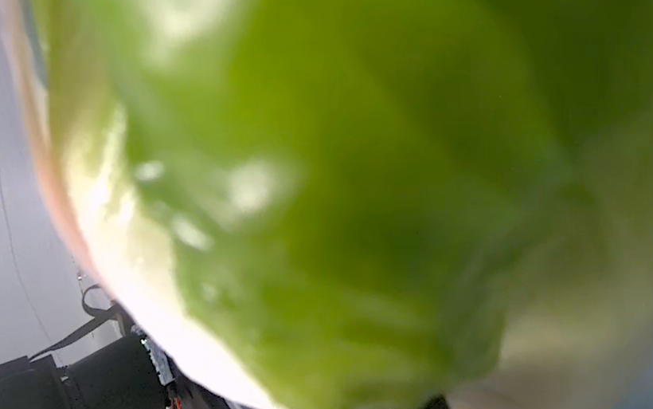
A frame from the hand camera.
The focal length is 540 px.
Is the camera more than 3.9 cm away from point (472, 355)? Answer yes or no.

Yes.

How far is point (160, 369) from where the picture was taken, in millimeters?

Somewhere near 427 mm.

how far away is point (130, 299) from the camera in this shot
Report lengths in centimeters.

7.9 cm from the camera.

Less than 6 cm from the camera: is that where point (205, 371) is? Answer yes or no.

No.

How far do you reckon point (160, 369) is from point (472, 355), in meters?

My estimate is 0.382 m.

